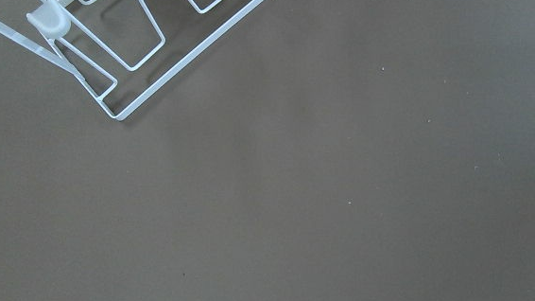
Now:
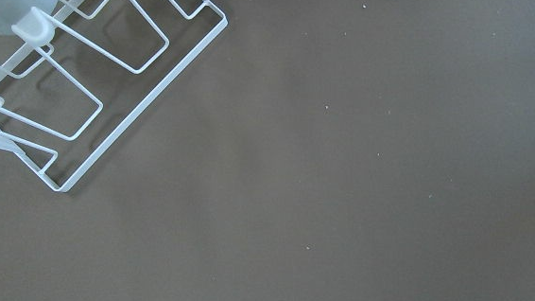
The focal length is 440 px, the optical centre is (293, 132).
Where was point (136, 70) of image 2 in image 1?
[201, 10]
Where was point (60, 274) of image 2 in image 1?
[108, 197]
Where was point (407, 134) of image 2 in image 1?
[460, 105]
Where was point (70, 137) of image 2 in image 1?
[131, 67]
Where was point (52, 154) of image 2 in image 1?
[112, 82]
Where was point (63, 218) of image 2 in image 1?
[116, 145]
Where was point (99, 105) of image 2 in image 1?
[162, 39]
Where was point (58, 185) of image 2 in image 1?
[113, 113]
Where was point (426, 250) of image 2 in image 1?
[465, 219]
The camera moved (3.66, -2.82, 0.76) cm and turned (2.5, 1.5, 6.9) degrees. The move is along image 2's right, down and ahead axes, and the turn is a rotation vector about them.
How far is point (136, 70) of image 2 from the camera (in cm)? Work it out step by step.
In image 1: (201, 10)
Lens distortion: small
Without the rotation = (201, 10) rotated by (-2.5, -1.5, -6.9) degrees = (177, 42)
Parallax in x = 177 - 136 = 41 px
Pixels from centre = 177 - 293 = -116 px
Depth = (focal length · move right - pixels from centre · move ahead) / parallax = (440 · 3.66 - (-116) · 0.76) / 41 = (1610.4 - (-88.16)) / 41 = 1698.56 / 41 = 41.4 cm
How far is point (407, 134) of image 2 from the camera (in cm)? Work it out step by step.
In image 1: (460, 105)
Lens distortion: small
Without the rotation = (460, 105) rotated by (-2.5, -1.5, -6.9) degrees = (443, 105)
Parallax in x = 443 - 407 = 36 px
Pixels from centre = 443 - 293 = 150 px
Depth = (focal length · move right - pixels from centre · move ahead) / parallax = (440 · 3.66 - 150 · 0.76) / 36 = (1610.4 - 114) / 36 = 1496.4 / 36 = 41.6 cm
